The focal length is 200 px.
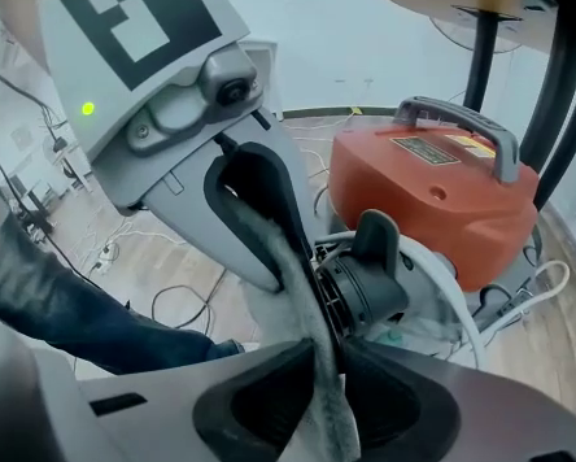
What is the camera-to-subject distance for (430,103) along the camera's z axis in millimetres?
137

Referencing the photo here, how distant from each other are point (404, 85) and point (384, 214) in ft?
6.509

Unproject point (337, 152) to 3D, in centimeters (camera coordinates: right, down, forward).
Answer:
(4.5, -7.5, 17.5)

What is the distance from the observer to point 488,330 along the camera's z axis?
10.4cm

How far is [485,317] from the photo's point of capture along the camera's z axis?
110 millimetres

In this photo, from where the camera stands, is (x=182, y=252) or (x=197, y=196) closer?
(x=197, y=196)

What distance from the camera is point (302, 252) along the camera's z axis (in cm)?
13.5

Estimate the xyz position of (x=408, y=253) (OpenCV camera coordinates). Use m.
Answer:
(0.074, 0.014, 0.105)

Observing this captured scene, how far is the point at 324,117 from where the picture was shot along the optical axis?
1.698 metres

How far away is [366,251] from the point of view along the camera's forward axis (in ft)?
0.395

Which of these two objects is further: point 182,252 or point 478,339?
point 182,252

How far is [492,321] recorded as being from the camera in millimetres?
109

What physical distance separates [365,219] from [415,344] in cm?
14.2

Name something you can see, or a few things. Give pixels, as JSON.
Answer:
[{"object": "round wooden table", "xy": [559, 3]}]

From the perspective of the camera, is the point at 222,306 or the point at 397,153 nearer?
the point at 397,153

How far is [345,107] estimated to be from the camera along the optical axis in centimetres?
161.2

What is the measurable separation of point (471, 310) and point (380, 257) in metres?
0.106

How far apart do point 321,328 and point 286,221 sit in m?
0.077
